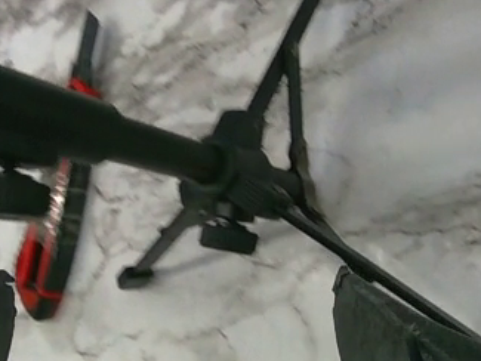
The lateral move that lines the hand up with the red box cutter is 8cm to the left.
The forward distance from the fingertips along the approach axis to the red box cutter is 13cm.
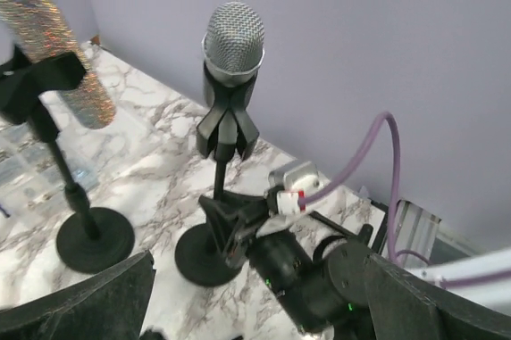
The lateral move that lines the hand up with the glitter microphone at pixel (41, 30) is 16cm to the left.
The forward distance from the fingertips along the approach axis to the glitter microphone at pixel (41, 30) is 19cm.
